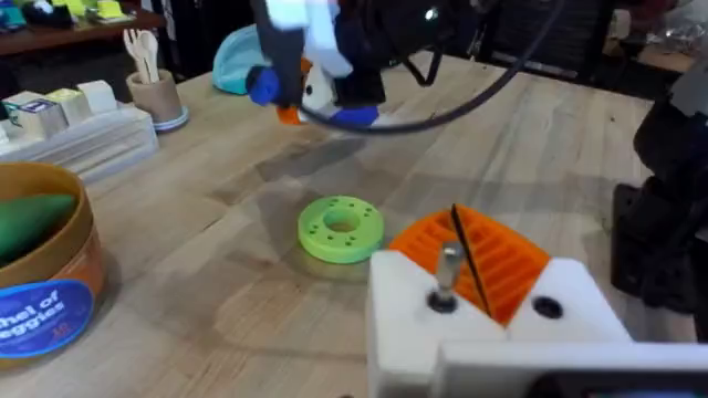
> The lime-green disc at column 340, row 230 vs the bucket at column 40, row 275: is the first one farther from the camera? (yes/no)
Yes
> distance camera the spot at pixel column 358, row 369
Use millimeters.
305 mm
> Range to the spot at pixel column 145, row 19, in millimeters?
1377 mm
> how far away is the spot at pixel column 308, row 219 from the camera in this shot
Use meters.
0.412 m
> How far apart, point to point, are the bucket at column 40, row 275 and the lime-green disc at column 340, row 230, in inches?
9.9 in
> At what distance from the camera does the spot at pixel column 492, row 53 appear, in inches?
65.8 in
